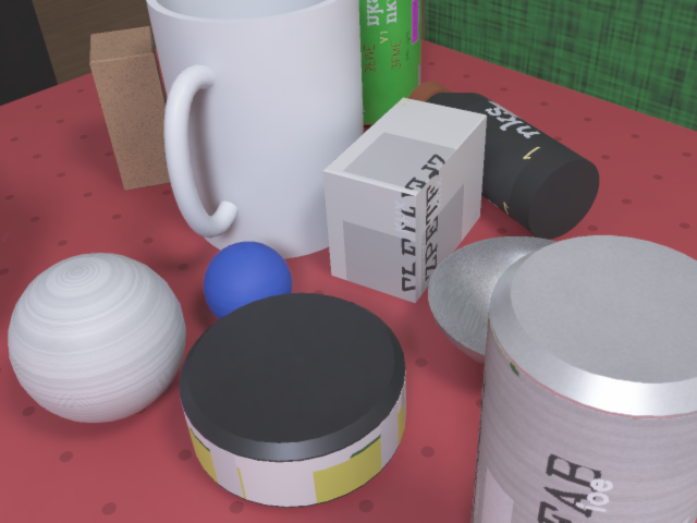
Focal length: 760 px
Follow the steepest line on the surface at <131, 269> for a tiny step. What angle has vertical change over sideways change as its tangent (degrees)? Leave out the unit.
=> 37
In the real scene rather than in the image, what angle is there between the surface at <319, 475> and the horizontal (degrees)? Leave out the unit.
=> 90
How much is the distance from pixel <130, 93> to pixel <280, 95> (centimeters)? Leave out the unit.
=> 12.1
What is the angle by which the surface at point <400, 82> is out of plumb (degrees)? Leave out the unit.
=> 0
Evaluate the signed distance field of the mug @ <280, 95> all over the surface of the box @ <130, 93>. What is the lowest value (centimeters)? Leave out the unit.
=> 2.1
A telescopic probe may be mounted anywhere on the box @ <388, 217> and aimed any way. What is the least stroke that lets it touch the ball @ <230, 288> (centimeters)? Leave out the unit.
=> 2.6
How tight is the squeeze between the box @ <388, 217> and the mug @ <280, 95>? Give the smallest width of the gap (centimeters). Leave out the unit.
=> 0.9
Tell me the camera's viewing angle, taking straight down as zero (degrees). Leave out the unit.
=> 52
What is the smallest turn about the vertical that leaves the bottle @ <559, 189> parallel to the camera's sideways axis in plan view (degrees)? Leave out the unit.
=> 61
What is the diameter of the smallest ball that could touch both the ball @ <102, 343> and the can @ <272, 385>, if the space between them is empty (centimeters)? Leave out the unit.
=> 0.4
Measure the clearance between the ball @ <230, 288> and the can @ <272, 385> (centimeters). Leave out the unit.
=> 0.5
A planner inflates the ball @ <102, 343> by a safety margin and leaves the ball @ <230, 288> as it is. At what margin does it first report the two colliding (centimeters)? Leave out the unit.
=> 1.7
